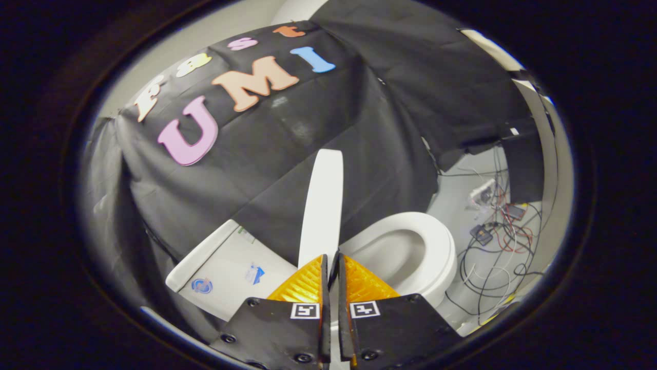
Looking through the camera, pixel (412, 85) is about 28 in away.
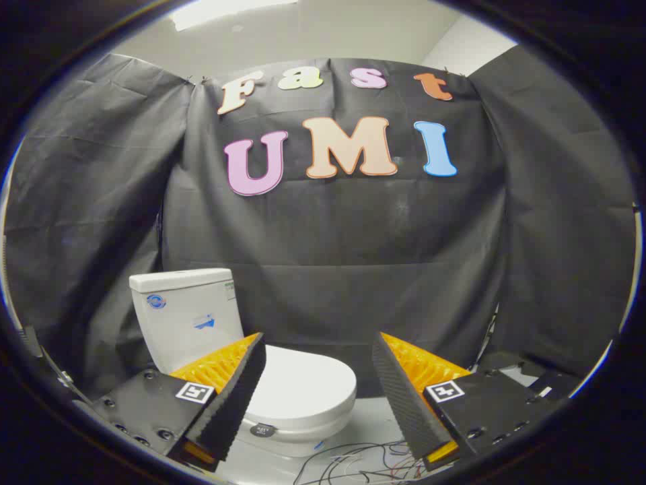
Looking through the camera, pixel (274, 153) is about 32 in away.
